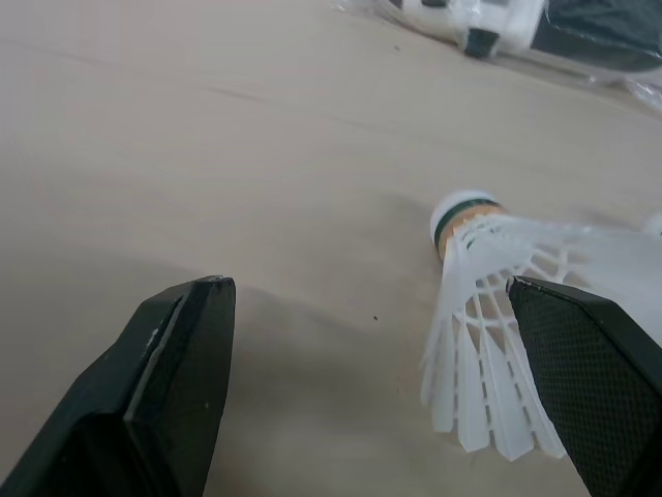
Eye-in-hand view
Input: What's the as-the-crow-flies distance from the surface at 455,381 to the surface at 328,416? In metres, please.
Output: 0.034 metres
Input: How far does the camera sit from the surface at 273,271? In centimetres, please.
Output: 11.6 centimetres
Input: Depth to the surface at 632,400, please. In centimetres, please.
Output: 6.0 centimetres
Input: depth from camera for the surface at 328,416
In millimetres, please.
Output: 89 millimetres
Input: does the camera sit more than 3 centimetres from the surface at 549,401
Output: Yep
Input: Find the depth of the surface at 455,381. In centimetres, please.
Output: 10.0 centimetres
